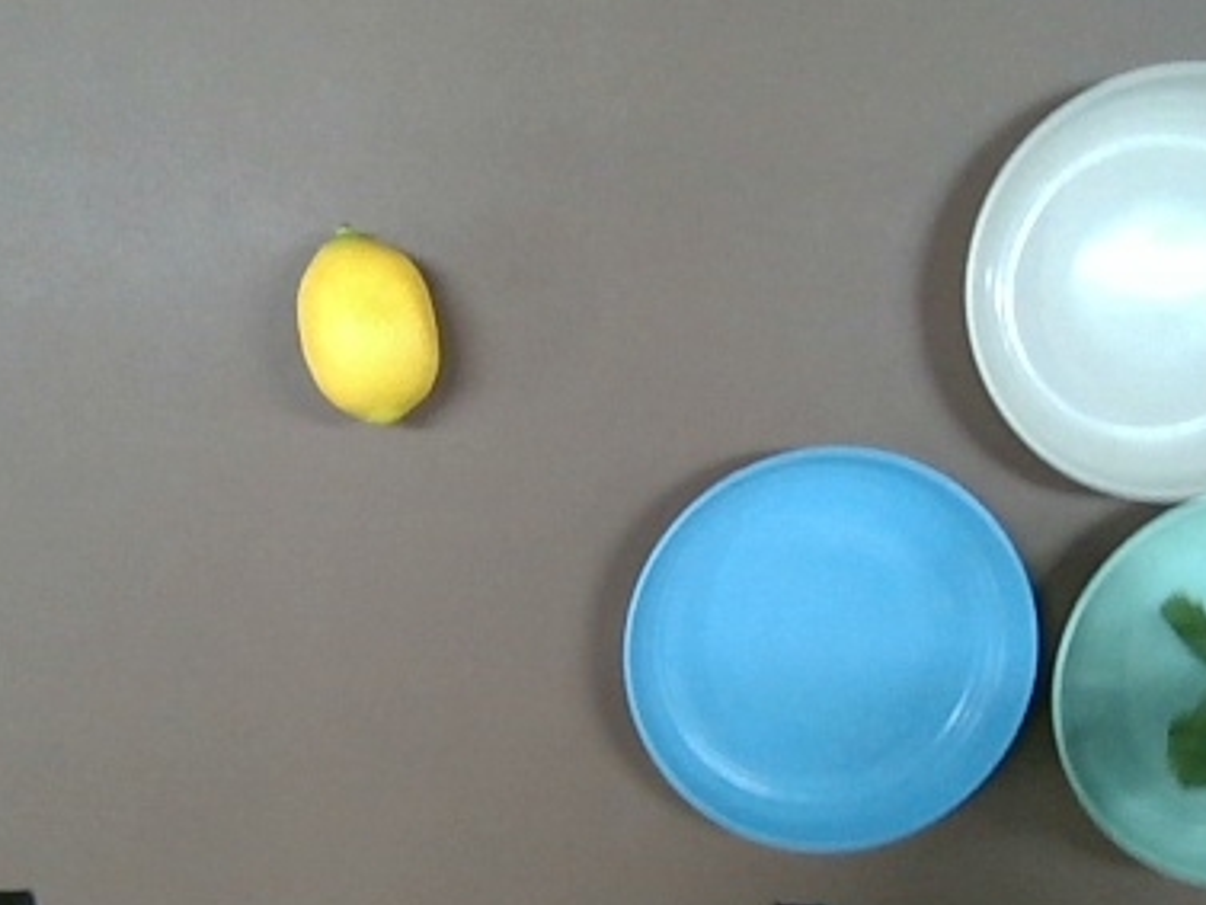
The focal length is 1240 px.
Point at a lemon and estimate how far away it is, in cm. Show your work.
Location: (369, 330)
Edge pixels: (356, 233), (380, 423)
Apparent size = √((380 - 356)² + (423 - 233)²) = 192 px
True size ≈ 8.7 cm
Distance from the camera = focal length · true size / apparent size = 1240 · 8.7 / 192 = 56.2 cm
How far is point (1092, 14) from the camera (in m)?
0.576
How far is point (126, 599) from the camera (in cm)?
62.9
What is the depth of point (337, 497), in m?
0.619
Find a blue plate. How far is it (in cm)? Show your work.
Location: (830, 647)
Edge pixels: (622, 650), (1038, 650)
Apparent size = 1038 - 622 = 416 px
True size ≈ 19.8 cm
Distance from the camera = focal length · true size / apparent size = 1240 · 19.8 / 416 = 59.0 cm
